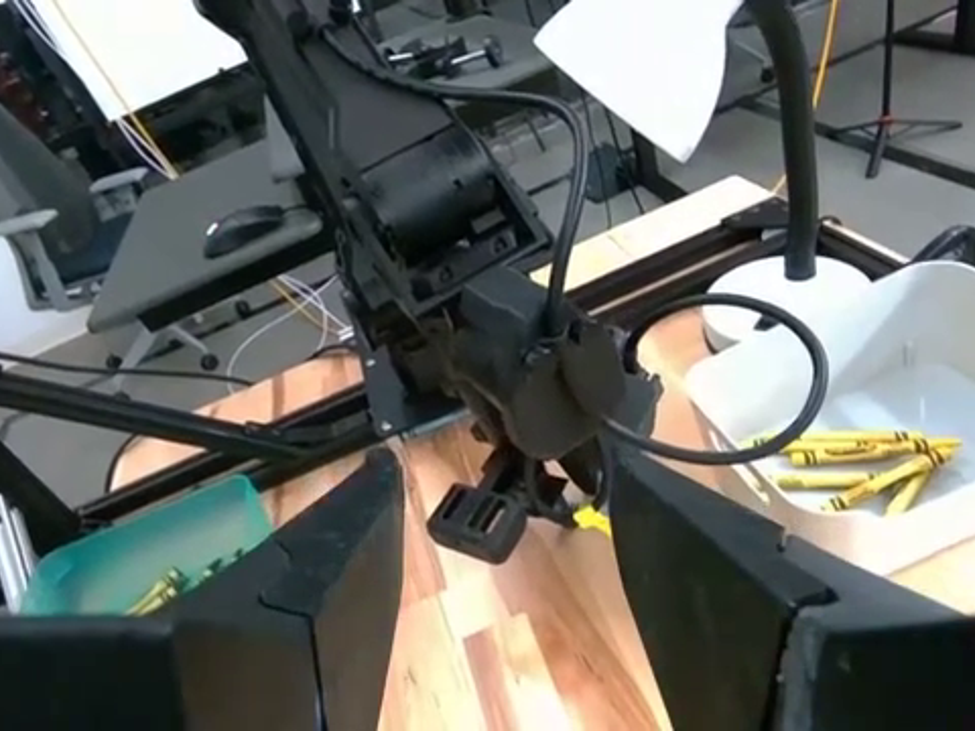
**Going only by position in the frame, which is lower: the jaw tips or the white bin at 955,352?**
the jaw tips

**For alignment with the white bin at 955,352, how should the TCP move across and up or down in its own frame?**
0.314 metres to the right, 0.085 metres down

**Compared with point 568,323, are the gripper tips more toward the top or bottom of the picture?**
bottom

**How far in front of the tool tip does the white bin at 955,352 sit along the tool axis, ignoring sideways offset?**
0.304 metres

